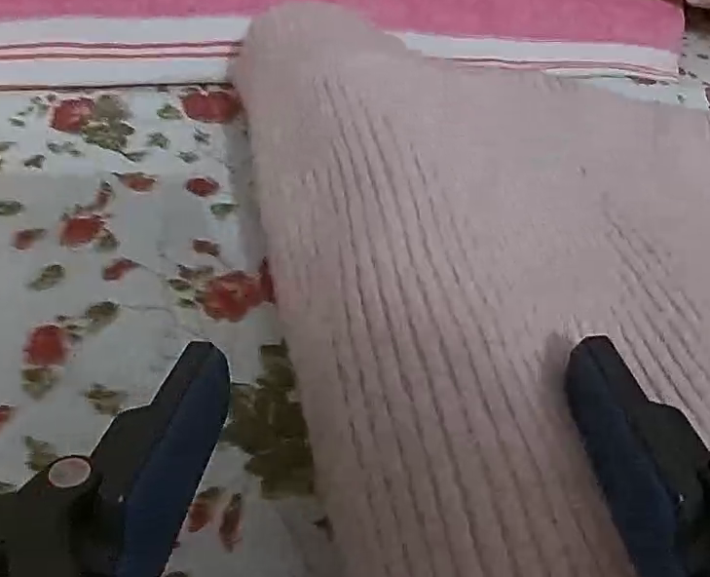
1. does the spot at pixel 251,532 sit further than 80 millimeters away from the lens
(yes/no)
Yes
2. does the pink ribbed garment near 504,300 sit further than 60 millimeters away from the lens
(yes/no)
Yes
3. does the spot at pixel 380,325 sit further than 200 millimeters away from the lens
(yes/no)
No
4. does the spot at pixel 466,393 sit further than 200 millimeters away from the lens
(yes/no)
No
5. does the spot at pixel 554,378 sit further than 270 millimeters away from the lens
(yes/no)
No
